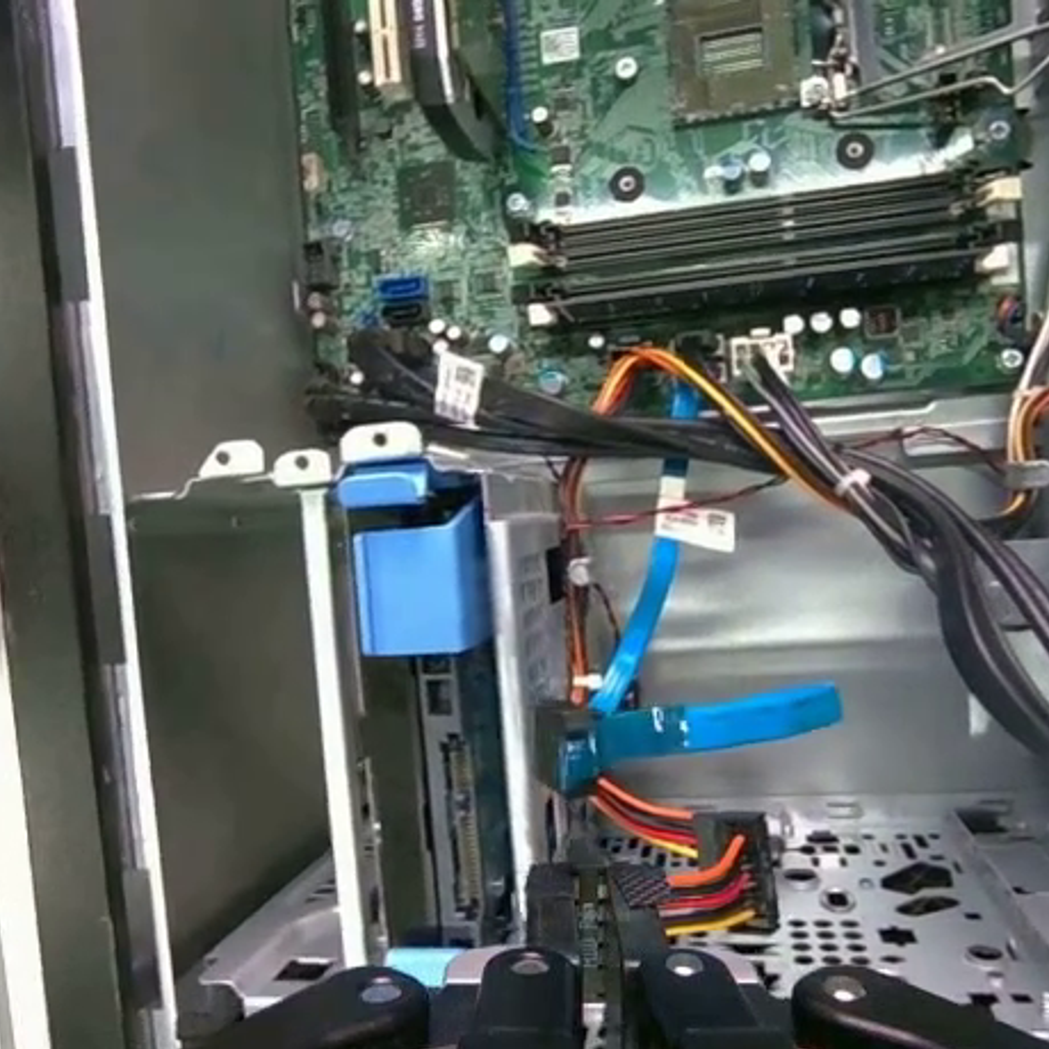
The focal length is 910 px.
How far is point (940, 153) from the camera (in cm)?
29.1
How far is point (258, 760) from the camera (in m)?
0.276
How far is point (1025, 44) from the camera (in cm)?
27.0
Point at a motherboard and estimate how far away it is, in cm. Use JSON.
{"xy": [550, 183], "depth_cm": 31.7}
